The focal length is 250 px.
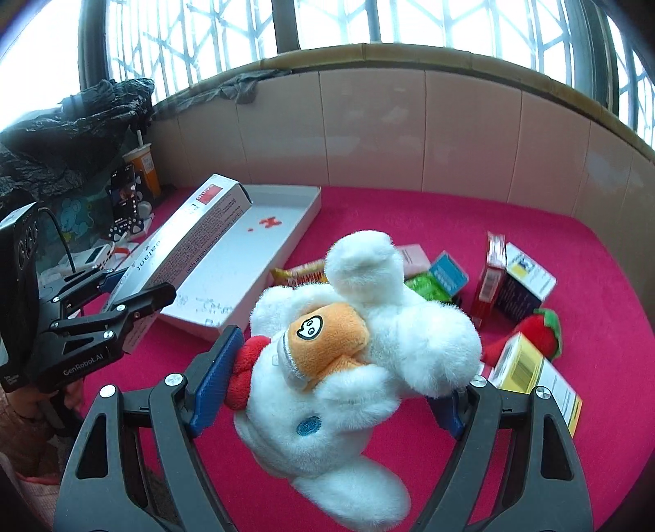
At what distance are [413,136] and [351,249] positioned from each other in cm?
42.5

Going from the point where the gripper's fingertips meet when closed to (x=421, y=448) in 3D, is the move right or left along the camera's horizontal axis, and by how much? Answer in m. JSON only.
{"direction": "right", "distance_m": 0.073}

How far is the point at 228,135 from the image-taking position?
1.622 ft

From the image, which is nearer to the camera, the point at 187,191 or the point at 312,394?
the point at 312,394

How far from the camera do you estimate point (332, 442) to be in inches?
2.79

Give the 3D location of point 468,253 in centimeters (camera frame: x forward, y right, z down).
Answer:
(31.8, 20.1, -2.5)

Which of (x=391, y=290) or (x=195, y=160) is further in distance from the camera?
(x=195, y=160)

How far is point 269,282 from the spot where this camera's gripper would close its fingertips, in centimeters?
18.0

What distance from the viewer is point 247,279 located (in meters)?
0.32

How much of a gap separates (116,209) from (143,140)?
0.24 metres

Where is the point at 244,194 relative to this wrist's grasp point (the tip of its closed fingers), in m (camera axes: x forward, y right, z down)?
(0.071, -0.070, -0.101)

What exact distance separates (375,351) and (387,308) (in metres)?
0.01

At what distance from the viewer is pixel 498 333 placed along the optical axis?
21.3 centimetres

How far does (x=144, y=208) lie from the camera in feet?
1.55

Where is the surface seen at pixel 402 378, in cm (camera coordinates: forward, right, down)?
(7.0, 2.3, 3.3)

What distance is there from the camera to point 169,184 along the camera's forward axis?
60.9 centimetres

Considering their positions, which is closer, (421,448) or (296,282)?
(421,448)

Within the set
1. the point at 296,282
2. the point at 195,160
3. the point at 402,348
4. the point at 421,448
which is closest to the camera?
the point at 402,348

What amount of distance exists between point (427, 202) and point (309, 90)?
1.022ft

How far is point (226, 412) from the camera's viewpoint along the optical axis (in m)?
0.19

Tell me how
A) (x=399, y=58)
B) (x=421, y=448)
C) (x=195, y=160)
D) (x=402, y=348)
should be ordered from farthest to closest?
(x=195, y=160) → (x=399, y=58) → (x=421, y=448) → (x=402, y=348)

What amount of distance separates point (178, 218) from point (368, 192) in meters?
0.38

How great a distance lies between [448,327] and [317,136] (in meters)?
0.48

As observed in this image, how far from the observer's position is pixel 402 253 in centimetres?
28.6

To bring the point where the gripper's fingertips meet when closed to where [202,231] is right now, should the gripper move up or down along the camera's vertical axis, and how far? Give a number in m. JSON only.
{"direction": "up", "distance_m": 0.068}

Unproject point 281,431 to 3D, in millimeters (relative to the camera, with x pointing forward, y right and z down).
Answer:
(73, -15, 55)

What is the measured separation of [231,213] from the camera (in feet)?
0.65
